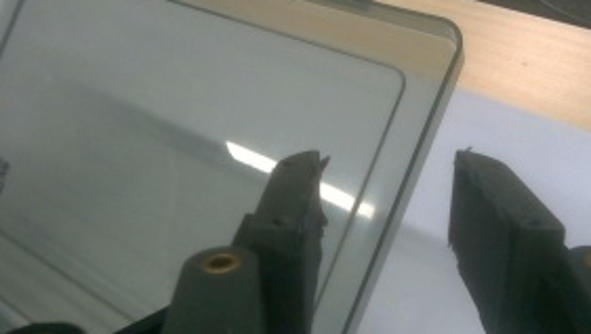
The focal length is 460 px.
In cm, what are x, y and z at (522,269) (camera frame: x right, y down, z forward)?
(3.6, 1.6, 6.9)

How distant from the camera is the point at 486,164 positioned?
9.0 cm

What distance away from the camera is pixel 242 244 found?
0.247 ft

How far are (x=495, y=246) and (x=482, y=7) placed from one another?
0.878ft

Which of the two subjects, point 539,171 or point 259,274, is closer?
point 259,274

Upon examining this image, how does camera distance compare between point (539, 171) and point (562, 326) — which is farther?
point (539, 171)

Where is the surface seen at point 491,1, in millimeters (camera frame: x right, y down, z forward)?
(566, -482, 1259)

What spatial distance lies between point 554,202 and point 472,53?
0.122 metres

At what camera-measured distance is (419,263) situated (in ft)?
0.610

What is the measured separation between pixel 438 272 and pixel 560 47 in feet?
0.572

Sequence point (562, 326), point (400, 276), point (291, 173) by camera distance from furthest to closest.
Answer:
point (400, 276) > point (291, 173) > point (562, 326)

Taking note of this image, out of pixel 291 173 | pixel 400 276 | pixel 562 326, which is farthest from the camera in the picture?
pixel 400 276

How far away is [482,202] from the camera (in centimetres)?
8.0

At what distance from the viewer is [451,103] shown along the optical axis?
227 mm

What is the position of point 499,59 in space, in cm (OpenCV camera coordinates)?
(12.4, -6.5, 26.5)

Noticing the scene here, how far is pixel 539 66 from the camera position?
25.6 centimetres

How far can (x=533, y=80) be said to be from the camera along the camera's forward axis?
0.824 ft

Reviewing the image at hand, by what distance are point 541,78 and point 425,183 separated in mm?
111

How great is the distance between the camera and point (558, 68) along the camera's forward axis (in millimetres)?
252

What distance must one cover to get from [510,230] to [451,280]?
0.389 ft

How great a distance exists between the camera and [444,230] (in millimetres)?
191
